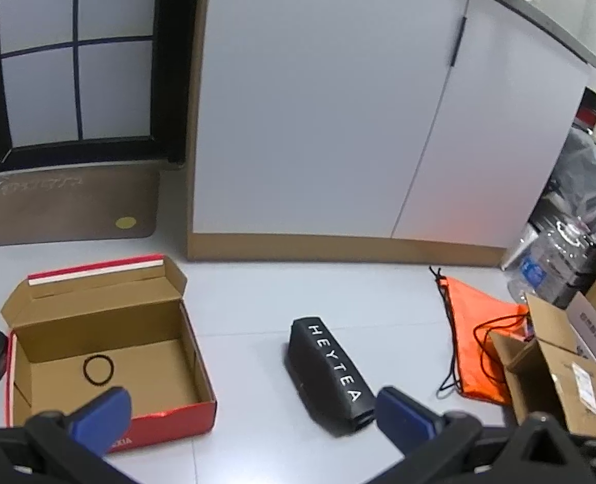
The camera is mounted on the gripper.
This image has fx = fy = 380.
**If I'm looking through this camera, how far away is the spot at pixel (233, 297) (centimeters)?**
Maybe 78.3 centimetres.

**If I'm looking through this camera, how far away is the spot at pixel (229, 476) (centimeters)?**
Maybe 47.8 centimetres.

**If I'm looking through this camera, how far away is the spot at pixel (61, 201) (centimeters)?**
Maybe 93.6 centimetres.

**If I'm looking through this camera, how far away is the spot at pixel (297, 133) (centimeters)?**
Maybe 70.3 centimetres.

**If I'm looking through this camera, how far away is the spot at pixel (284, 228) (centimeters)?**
Maybe 83.7 centimetres.

